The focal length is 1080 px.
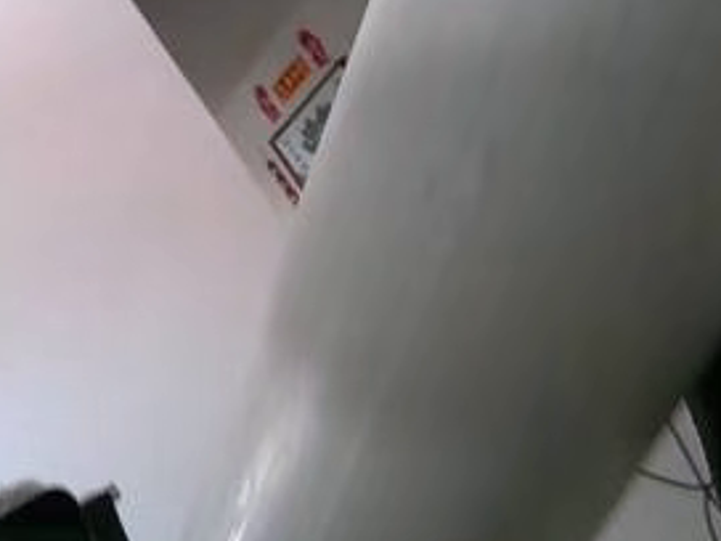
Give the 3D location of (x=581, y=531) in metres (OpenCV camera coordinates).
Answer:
(0.016, 0.019, 0.086)

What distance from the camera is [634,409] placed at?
78 mm

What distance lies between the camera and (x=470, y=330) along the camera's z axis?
7.1 centimetres

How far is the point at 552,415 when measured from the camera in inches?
2.94

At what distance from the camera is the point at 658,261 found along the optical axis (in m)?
0.069

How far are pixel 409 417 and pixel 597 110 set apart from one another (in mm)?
24

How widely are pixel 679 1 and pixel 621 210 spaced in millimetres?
13

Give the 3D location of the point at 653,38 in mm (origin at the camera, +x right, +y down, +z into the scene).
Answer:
(16, -13, 61)

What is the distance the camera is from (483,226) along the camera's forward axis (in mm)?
67

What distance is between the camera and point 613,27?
0.201 feet

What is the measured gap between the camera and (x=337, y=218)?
2.94 inches

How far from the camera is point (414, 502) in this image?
0.078 m

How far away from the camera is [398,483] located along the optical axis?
0.253ft

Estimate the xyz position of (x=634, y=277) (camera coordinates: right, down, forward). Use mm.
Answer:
(16, 0, 70)
